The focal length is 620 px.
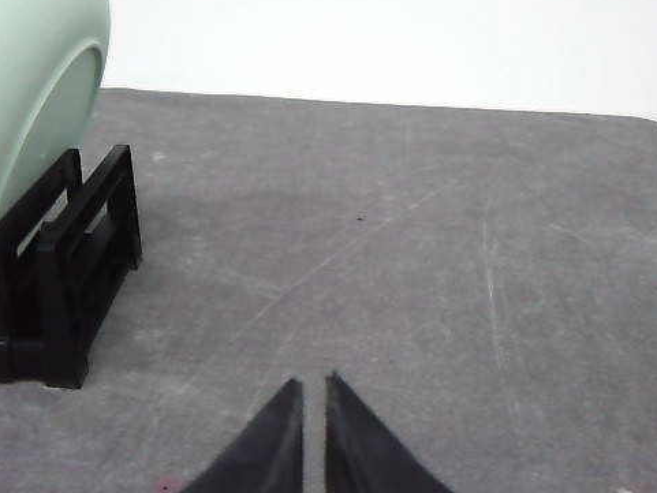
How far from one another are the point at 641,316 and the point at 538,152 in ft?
0.89

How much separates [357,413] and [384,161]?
473 mm

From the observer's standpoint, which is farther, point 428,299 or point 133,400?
point 428,299

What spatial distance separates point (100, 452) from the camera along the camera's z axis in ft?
0.86

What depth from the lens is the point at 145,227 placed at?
43.1cm

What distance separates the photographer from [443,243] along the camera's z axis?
0.44m

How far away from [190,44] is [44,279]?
0.49 meters

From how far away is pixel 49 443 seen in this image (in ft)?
0.87

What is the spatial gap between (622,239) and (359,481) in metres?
0.44

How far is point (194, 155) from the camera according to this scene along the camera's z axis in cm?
55.1

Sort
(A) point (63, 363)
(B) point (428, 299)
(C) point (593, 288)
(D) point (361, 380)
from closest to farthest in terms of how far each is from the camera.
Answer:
(A) point (63, 363) → (D) point (361, 380) → (B) point (428, 299) → (C) point (593, 288)

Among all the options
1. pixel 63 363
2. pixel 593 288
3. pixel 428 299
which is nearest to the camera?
pixel 63 363

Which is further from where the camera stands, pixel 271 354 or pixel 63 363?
pixel 271 354

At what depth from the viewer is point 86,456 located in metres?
0.26

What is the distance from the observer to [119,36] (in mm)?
679

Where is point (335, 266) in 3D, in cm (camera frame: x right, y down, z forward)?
(0.4, 1.3, 40.4)

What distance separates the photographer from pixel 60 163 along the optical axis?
0.30 metres

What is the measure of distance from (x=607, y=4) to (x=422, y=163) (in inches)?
11.72

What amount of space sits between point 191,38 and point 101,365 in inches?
18.69

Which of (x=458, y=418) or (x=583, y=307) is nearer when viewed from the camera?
(x=458, y=418)

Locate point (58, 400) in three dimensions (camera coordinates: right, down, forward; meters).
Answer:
(-0.126, 0.072, 0.286)

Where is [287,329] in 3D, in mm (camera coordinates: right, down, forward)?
(-23, 47, 344)

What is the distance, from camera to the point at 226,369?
312mm
